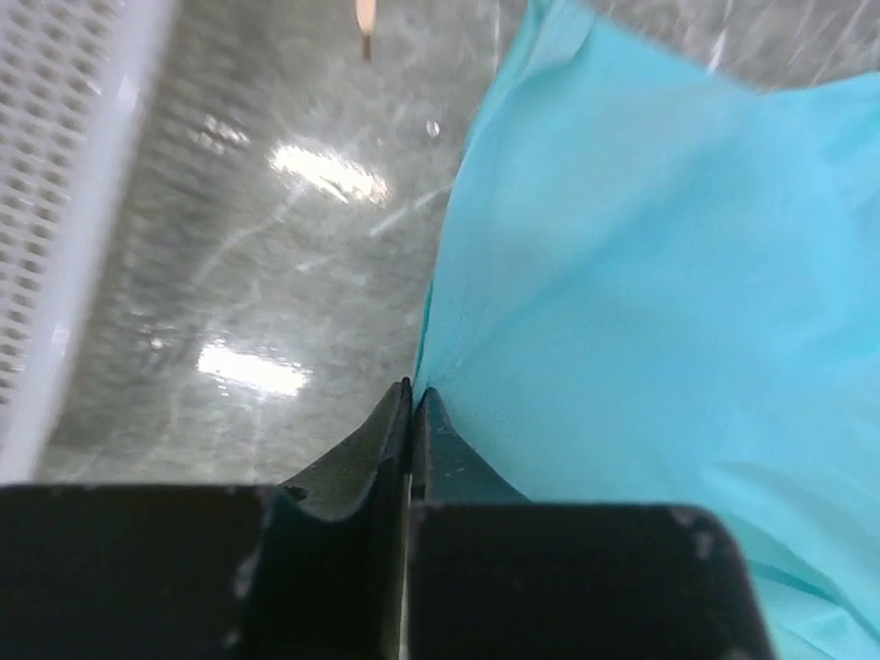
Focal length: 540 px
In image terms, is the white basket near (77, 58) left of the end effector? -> Yes.
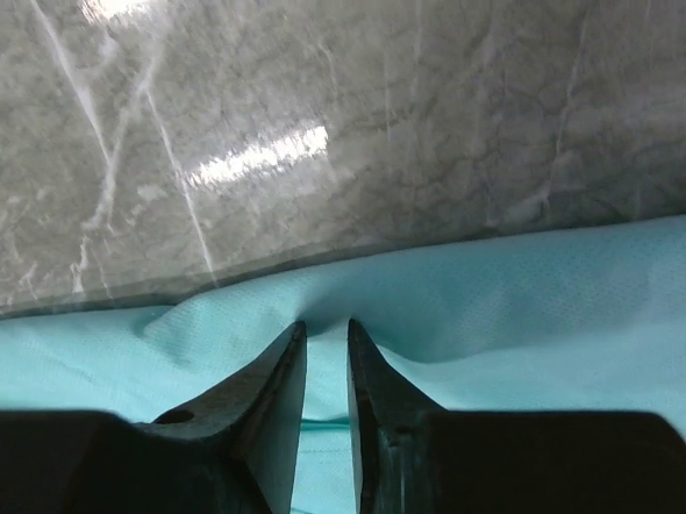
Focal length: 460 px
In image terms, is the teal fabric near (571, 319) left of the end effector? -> No.
